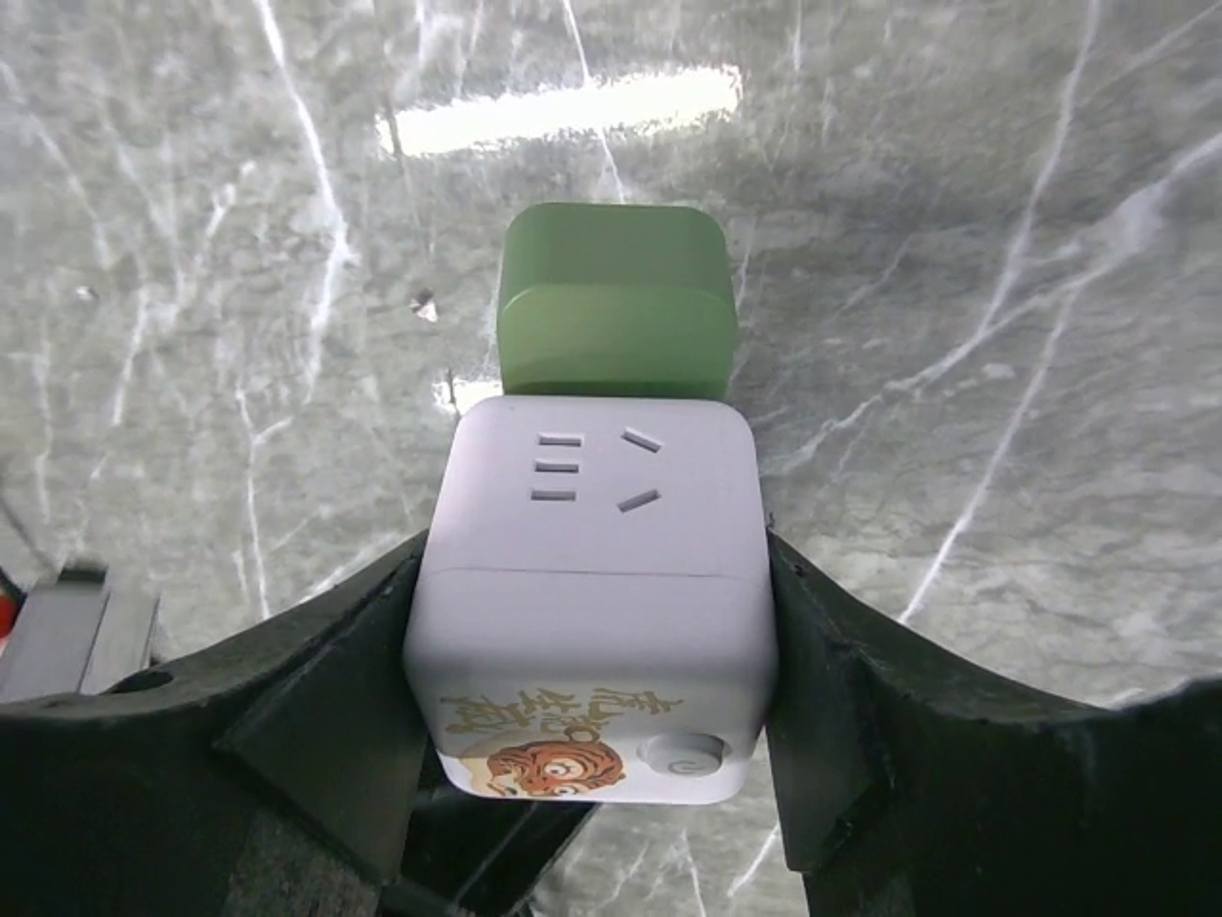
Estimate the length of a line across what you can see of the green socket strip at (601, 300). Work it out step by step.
Physical size ≈ 4.5 cm
Endpoints: (500, 297), (735, 304)
Size in the image = √((735 − 500)² + (304 − 297)²) = 235 px
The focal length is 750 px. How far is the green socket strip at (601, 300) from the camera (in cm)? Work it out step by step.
Depth = focal length × physical size ÷ size in the image = 750 × 4.5 ÷ 235 = 14.4 cm
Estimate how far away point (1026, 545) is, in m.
0.26
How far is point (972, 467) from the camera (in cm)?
25.3
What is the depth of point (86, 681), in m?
0.14
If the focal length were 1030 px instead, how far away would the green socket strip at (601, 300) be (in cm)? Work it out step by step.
Depth = focal length × physical size ÷ size in the image = 1030 × 4.5 ÷ 235 = 19.7 cm
